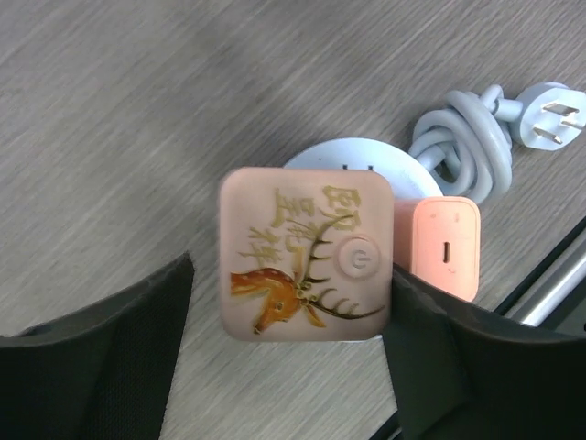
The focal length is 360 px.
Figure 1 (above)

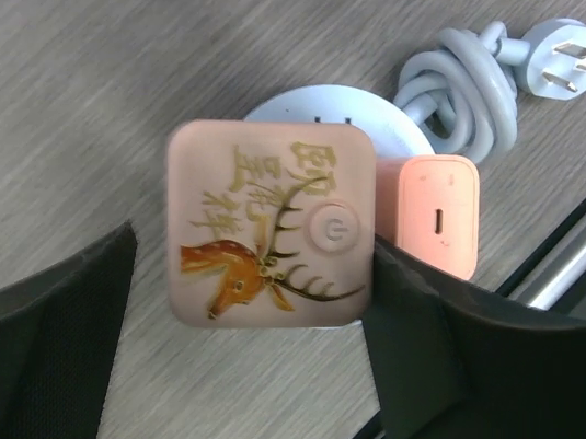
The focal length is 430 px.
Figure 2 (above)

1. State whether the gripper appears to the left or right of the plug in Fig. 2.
left
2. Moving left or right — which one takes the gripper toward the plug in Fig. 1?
right
